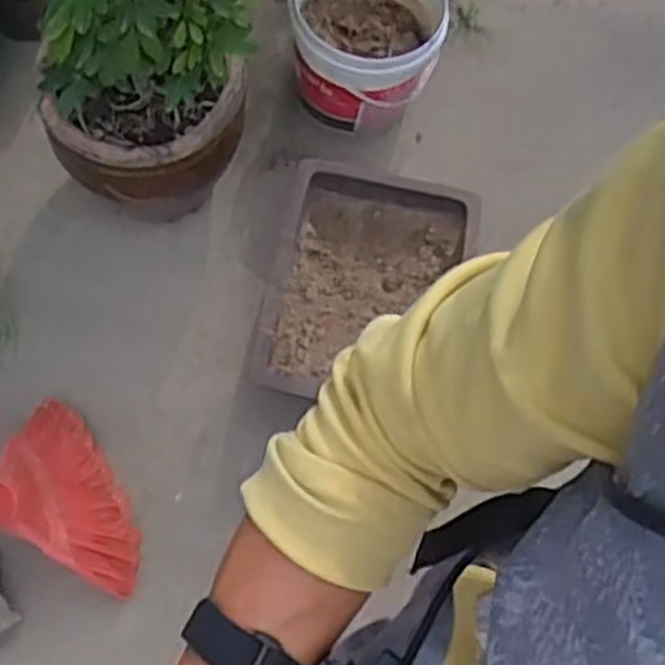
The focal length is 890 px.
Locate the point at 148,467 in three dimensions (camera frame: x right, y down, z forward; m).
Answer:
(-0.296, 0.214, 1.423)

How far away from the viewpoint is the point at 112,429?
4.766 ft

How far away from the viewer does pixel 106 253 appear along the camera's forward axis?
1645 mm

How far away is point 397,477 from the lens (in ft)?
1.366

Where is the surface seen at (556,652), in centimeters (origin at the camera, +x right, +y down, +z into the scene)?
(7.0, 10.1, 29.5)

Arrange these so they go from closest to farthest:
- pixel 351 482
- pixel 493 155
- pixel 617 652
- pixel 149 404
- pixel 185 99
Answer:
pixel 617 652, pixel 351 482, pixel 185 99, pixel 149 404, pixel 493 155

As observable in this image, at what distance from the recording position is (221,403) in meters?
1.463

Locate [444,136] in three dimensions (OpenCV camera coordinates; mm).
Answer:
(221, -391, 1769)

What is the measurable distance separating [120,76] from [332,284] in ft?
1.579

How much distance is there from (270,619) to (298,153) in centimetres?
134.8

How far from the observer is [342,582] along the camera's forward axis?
0.420m

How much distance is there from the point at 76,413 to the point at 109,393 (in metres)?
0.063

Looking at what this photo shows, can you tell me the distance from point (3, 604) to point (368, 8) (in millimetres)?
1162

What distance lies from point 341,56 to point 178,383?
616 millimetres

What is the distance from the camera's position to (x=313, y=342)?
1427 millimetres

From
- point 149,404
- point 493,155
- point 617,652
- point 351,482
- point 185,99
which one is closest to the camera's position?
point 617,652

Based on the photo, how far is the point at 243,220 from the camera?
62.87 inches

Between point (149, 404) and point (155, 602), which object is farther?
point (149, 404)

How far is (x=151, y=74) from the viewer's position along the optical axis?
49.18 inches

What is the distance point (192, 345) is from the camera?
1515 mm

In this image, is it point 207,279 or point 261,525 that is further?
point 207,279

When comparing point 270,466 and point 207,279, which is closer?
point 270,466

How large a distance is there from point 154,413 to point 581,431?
1228mm
